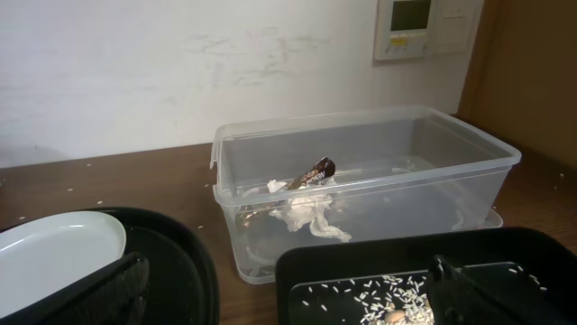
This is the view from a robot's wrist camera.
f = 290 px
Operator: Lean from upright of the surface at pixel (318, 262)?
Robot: about 10°
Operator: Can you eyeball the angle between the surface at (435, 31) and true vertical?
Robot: about 4°
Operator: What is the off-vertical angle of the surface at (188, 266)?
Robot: about 82°
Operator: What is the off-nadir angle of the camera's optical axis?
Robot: about 62°
